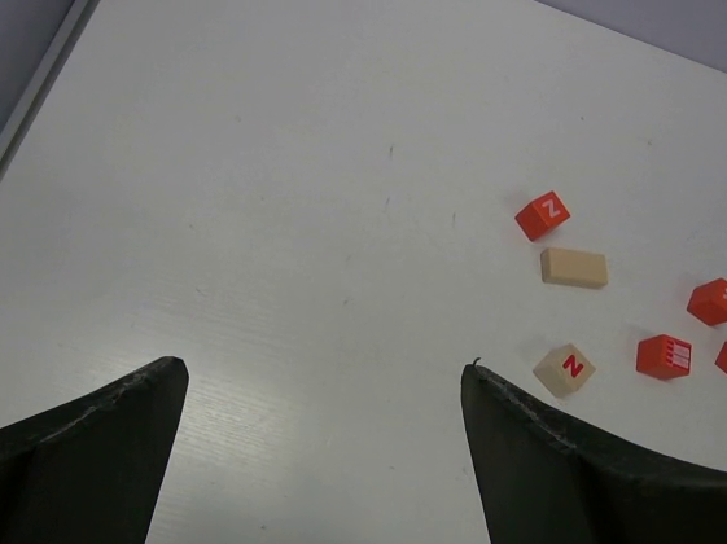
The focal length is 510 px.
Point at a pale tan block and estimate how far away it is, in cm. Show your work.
Location: (578, 268)
Edge pixels: (542, 264), (606, 272)
Span in the image = sqrt((606 - 542)^2 + (272 - 264)^2) = 64 px
Real span ≈ 6.2 cm
Depth = focal length * real span / span in the image = 510 * 6.2 / 64 = 49.4 cm
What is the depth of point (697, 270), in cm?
50.4
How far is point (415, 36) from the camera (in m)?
0.524
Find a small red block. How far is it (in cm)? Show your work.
Location: (543, 214)
Edge pixels: (532, 201), (551, 230)
Span in the image = sqrt((551 - 532)^2 + (230 - 201)^2) = 35 px
Real span ≈ 3.1 cm
Depth = focal length * real span / span in the image = 510 * 3.1 / 35 = 45.2 cm
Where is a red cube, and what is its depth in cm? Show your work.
Location: (665, 356)
Edge pixels: (662, 379), (665, 335)
Span in the image = sqrt((665 - 662)^2 + (379 - 335)^2) = 44 px
Real span ≈ 4.0 cm
Depth = focal length * real span / span in the image = 510 * 4.0 / 44 = 46.4 cm
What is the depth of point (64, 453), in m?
0.087
